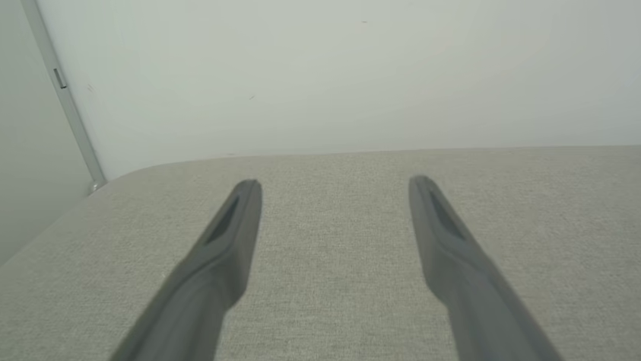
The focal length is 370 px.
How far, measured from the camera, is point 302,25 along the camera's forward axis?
2.044 ft

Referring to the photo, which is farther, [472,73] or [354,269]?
[472,73]

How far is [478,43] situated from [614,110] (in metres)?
0.283

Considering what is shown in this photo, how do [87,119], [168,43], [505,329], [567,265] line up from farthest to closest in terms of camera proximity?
[87,119], [168,43], [567,265], [505,329]

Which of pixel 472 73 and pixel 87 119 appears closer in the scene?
pixel 472 73

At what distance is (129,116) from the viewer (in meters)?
0.757

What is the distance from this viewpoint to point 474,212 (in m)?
0.353

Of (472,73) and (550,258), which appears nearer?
(550,258)

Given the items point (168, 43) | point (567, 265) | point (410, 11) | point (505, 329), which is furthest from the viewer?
point (168, 43)

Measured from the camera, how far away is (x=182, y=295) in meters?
0.076

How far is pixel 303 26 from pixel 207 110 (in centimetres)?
24.8

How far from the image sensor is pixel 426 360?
0.234 meters

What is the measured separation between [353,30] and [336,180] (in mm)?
302

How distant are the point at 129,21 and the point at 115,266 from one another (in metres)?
0.492

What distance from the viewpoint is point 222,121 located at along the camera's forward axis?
734mm

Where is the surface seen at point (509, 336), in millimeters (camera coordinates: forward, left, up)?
(60, -31, -26)

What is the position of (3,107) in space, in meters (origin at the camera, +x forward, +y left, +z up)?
(0.617, 0.505, 0.116)

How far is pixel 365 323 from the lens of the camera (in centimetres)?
26.2

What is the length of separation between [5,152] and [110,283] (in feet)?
1.501

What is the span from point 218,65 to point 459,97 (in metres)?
0.436

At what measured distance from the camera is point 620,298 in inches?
9.74

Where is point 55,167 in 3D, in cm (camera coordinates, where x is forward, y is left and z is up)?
(71.7, 48.6, 2.4)

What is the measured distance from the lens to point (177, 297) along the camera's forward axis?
0.076 meters
